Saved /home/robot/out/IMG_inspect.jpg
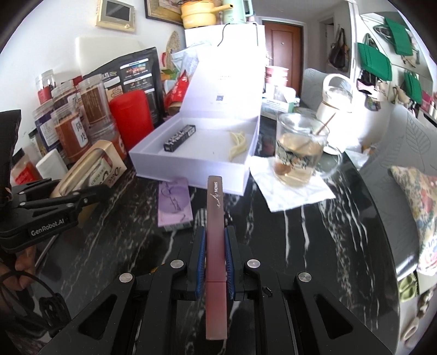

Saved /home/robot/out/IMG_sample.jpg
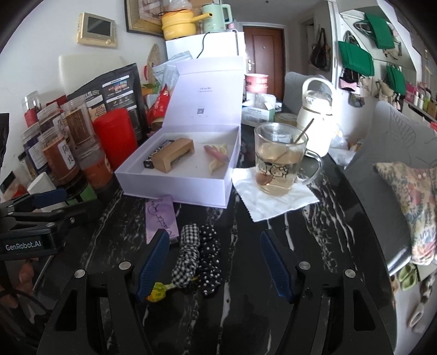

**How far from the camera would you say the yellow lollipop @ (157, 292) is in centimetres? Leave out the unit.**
15.8

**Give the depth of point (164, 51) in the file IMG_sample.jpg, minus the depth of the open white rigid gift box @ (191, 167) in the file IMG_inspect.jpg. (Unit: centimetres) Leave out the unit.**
63.7

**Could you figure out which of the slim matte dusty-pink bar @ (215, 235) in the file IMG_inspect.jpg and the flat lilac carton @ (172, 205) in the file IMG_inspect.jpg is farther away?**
flat lilac carton

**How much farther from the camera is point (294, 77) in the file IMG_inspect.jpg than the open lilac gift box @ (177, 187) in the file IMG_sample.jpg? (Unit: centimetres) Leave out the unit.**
264.3

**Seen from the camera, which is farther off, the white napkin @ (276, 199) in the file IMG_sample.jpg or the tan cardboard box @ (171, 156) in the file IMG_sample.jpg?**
tan cardboard box

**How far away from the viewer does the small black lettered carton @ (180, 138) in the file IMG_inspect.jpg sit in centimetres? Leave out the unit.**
39.0

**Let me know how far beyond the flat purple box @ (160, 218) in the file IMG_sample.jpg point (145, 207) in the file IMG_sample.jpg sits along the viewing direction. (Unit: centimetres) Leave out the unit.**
4.4

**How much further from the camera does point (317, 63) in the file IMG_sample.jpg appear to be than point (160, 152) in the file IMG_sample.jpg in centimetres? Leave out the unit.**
100.8

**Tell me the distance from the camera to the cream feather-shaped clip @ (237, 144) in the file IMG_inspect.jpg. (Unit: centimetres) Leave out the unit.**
35.8

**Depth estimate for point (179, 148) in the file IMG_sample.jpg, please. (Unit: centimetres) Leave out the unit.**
37.2

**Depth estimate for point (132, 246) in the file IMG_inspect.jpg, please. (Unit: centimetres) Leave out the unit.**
21.2

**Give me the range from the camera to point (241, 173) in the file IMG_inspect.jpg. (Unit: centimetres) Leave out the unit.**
24.3

